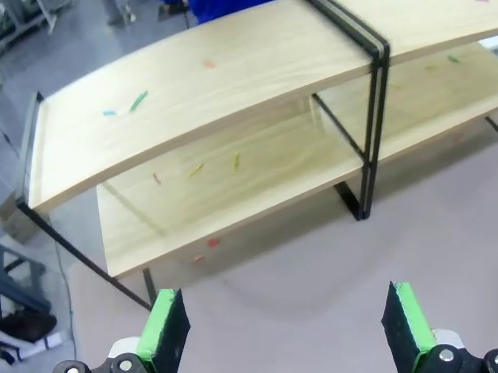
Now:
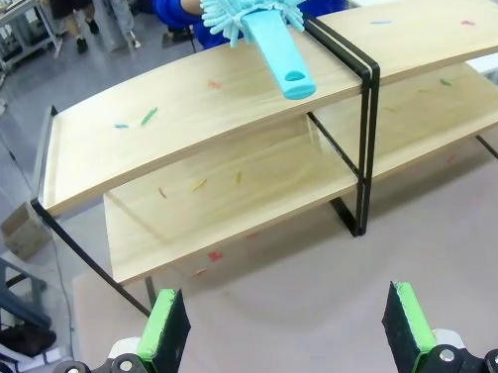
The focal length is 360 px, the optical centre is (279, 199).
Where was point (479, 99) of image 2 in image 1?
[489, 78]
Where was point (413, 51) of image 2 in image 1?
[425, 29]
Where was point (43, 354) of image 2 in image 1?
[44, 339]
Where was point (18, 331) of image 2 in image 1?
[18, 318]
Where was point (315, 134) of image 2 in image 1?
[317, 113]
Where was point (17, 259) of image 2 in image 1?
[15, 243]
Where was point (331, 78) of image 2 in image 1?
[337, 56]
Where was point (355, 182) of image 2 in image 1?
[360, 166]
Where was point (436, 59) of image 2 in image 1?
[449, 38]
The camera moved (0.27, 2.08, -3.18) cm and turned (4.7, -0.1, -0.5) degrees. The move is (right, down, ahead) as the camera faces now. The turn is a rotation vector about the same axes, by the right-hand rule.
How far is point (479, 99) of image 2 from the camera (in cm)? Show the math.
Same point in image 1: (489, 78)
Lens distortion: too large to triangulate
Estimated depth ≈ 61.6 cm
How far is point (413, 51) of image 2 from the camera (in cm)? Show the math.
Same point in image 1: (425, 29)
Lens distortion: too large to triangulate
Estimated depth ≈ 42.4 cm
